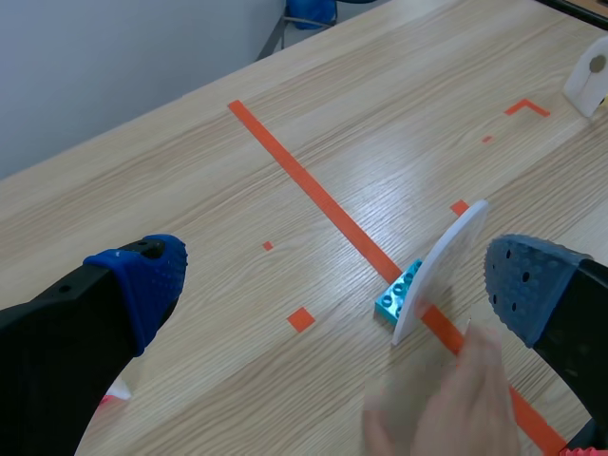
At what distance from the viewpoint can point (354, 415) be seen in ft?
1.018

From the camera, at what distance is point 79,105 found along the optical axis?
87.4cm

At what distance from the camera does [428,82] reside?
1.740ft

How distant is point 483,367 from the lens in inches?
11.61

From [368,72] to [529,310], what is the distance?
528 mm

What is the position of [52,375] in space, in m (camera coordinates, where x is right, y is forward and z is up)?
(-0.047, 0.068, -0.026)

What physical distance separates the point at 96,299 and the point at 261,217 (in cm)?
34.5

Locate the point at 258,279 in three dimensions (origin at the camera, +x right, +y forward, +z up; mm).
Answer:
(-49, 382, -45)

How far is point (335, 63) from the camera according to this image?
1.862ft

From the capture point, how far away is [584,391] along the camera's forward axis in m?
0.080

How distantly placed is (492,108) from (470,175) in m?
0.126

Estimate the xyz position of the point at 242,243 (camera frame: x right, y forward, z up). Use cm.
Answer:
(-7.0, 40.7, -0.8)

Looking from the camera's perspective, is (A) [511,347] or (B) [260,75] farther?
(B) [260,75]

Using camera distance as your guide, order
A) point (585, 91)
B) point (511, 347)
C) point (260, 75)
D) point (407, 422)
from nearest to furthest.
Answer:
point (407, 422) → point (511, 347) → point (585, 91) → point (260, 75)

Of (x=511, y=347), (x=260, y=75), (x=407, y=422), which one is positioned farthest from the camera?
(x=260, y=75)

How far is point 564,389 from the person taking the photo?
0.310m

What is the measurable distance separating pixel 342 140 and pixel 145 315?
1.373 ft

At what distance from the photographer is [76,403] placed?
7.4 centimetres

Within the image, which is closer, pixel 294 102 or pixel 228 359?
pixel 228 359

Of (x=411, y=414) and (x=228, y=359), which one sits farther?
(x=228, y=359)

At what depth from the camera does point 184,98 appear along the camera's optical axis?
1.791 ft

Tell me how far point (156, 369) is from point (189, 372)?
0.032 metres

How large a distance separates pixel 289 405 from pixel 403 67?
0.485 meters
